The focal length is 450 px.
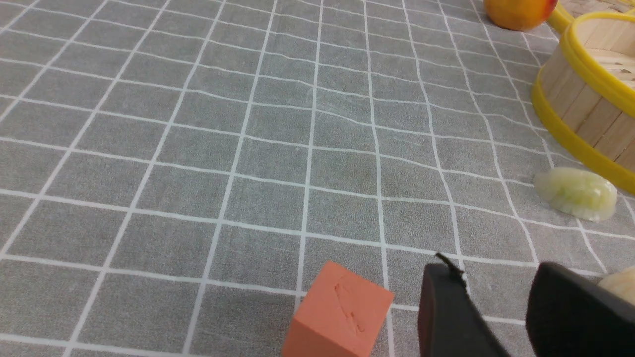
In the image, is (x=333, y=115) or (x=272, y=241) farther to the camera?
(x=333, y=115)

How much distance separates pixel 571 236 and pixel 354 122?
16.7cm

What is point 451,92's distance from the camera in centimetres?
39.9

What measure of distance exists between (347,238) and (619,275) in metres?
0.166

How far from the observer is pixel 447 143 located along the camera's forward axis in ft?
1.125

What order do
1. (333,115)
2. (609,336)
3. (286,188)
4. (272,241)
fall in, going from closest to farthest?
(609,336), (272,241), (286,188), (333,115)

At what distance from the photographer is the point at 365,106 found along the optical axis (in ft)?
1.165

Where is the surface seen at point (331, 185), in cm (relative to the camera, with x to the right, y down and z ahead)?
(0.7, 0.1, 28.4)

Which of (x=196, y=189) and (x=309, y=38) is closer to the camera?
(x=196, y=189)

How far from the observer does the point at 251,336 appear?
0.203 m

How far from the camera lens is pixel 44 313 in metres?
0.192

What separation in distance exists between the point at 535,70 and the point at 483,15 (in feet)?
0.397

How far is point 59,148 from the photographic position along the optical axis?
10.18 inches

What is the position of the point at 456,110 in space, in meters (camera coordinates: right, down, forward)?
(0.114, -0.062, 0.379)

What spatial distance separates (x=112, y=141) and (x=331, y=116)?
5.92 inches

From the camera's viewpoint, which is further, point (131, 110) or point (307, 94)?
point (307, 94)

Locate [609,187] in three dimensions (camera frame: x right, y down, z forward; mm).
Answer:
(203, 2, 317)

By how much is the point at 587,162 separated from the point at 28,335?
387mm

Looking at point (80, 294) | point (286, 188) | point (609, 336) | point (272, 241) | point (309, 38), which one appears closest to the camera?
point (609, 336)

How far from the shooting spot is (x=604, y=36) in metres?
0.456

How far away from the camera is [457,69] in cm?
43.2

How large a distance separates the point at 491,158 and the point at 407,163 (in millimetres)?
74

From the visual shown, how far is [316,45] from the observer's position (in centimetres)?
40.7
